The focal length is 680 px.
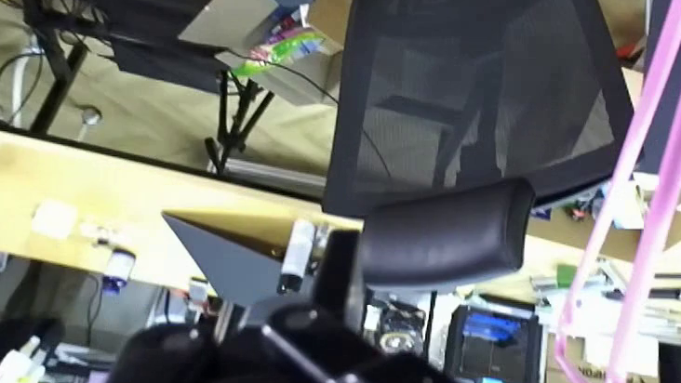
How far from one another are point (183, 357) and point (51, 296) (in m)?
4.057

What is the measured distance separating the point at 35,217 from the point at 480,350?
2675 millimetres

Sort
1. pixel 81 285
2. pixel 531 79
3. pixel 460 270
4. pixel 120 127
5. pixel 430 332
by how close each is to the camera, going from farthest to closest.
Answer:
pixel 81 285, pixel 120 127, pixel 430 332, pixel 531 79, pixel 460 270

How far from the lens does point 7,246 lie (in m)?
2.162

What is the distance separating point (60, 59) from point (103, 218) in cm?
85.9

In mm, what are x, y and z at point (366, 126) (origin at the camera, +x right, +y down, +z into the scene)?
(44, -109, 1146)

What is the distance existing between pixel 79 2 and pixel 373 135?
1.521 meters

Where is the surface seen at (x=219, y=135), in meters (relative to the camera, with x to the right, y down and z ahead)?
(-0.384, -0.182, 2.255)

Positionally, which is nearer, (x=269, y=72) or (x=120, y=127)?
(x=269, y=72)

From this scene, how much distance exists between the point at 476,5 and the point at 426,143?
26.2cm

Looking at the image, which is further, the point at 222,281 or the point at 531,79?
the point at 222,281

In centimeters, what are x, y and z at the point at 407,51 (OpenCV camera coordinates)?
(11.5, -24.1, 116.4)

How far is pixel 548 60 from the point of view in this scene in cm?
98.8

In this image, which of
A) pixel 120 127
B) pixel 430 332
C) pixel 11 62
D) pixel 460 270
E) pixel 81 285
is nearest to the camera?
pixel 460 270

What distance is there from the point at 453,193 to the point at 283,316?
831 millimetres

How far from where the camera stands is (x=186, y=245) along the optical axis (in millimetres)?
1843

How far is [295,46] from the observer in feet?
6.208

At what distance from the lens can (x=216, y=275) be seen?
194.4 centimetres

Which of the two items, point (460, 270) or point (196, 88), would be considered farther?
point (196, 88)

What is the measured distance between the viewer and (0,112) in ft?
8.397

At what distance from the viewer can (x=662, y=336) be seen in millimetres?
3712

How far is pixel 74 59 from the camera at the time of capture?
253.1cm

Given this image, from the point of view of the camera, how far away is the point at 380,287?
0.956 m
